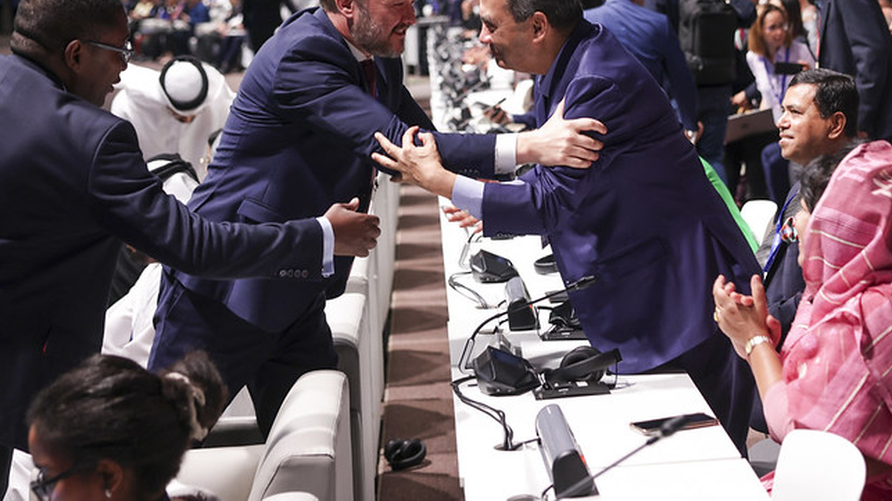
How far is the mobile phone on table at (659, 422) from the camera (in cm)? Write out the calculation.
Edges: (635, 429), (715, 418)
True size across the view ≈ 14.4 cm
Apparent size = √((715 − 635)² + (429 − 418)²) = 81 px
Focal length ≈ 1200 px
Distance from the camera = focal length × true size ÷ apparent size = 1200 × 14.4 ÷ 81 = 213.3 cm
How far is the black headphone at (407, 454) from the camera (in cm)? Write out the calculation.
Edges: (382, 453), (427, 453)
True size across the view ≈ 14.1 cm
Apparent size = 427 − 382 = 45 px
Distance from the camera = focal length × true size ÷ apparent size = 1200 × 14.1 ÷ 45 = 376.0 cm
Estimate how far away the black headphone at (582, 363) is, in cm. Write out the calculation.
Edges: (546, 371), (618, 363)
True size across the view ≈ 14.4 cm
Apparent size = √((618 − 546)² + (371 − 363)²) = 72 px
Distance from the camera = focal length × true size ÷ apparent size = 1200 × 14.4 ÷ 72 = 240.0 cm
